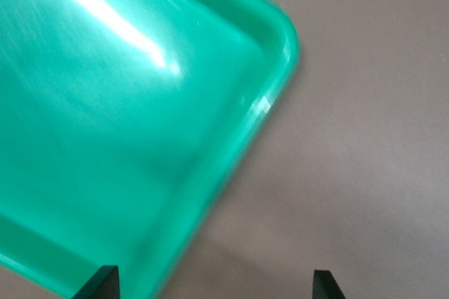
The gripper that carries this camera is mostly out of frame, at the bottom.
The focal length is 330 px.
Report the distance the green tray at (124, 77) lies ahead of the fingertips along the gripper's heading. Use centimeters.

8.3

vertical gripper-frame offset to the green tray? Use centimeters. Count down as positive.

-11.8

Looking at the image, how far left or right of the fingertips is the green tray? Use centimeters. Positive means left.

7.1

